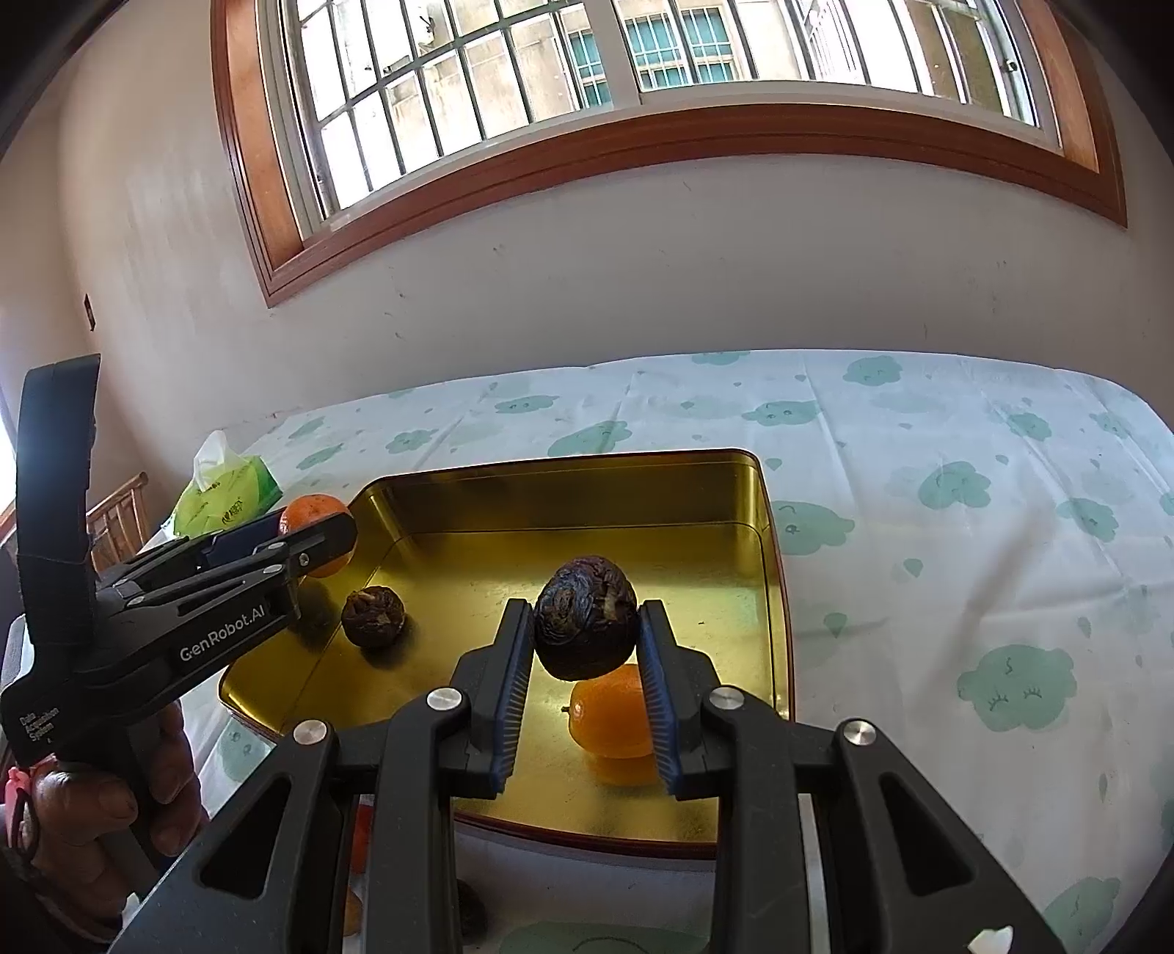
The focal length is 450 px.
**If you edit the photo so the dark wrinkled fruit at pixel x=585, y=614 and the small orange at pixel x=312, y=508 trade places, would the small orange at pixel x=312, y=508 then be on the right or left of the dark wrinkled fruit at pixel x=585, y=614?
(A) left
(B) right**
B

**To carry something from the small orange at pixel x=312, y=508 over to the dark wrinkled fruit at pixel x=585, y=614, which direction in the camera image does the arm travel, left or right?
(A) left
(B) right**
B

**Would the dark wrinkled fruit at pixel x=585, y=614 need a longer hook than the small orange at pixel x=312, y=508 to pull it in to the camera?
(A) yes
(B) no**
B

